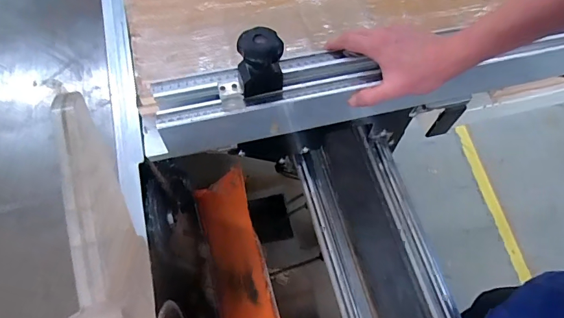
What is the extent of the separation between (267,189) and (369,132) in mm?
658

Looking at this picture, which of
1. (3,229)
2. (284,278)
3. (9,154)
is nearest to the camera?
(3,229)

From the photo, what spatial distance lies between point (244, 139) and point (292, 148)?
91mm

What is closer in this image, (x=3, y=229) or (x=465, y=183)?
(x=3, y=229)

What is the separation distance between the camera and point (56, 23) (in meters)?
0.587

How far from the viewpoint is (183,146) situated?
19.08 inches

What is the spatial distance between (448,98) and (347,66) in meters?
0.158

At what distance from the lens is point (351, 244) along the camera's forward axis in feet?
1.826

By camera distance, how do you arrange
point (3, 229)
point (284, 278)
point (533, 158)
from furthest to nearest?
point (533, 158), point (284, 278), point (3, 229)

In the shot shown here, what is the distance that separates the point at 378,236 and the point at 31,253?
429 millimetres

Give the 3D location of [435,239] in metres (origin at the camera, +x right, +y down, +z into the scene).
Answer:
(0.498, 0.260, 1.283)

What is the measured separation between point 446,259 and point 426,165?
12.21 inches

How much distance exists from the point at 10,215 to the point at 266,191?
81.9 cm

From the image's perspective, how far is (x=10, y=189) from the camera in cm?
47.9

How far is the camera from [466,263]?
1.286m

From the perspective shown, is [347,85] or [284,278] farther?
[284,278]

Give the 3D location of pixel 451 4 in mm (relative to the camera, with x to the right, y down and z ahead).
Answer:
(273, -248, 636)

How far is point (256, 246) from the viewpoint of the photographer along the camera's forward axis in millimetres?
587

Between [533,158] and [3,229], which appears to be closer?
[3,229]

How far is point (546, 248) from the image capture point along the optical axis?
4.383 feet

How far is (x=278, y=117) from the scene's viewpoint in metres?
0.477

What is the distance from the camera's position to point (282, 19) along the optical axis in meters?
0.601

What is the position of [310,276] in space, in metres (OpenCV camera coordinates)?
(0.091, 0.369, 1.240)
